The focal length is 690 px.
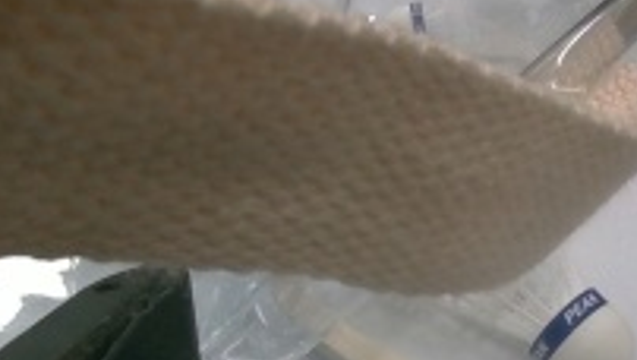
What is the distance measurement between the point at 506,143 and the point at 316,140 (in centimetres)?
1.9

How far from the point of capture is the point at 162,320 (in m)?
0.081

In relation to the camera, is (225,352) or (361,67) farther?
(225,352)

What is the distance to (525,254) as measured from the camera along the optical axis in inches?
3.25

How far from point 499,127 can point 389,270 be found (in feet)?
0.068

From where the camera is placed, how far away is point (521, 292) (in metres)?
0.215

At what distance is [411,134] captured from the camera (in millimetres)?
61

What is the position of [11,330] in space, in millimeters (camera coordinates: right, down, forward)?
(-82, 41, 202)

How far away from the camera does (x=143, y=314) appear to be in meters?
0.078

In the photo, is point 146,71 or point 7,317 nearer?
point 146,71

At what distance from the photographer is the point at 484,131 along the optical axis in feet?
0.207

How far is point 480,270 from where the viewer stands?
0.081 meters

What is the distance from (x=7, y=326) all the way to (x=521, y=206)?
17.0 cm

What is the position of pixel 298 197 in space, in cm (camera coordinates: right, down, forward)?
(-0.2, 0.2, 6.3)

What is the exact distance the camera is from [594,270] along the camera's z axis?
225 mm

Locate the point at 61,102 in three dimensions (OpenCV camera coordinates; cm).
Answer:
(-1.7, -0.5, 5.1)

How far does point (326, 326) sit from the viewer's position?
188mm

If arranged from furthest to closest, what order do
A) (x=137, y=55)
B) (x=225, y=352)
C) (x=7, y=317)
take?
(x=7, y=317) → (x=225, y=352) → (x=137, y=55)

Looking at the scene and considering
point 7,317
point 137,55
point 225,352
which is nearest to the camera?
point 137,55

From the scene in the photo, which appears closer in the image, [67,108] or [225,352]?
[67,108]
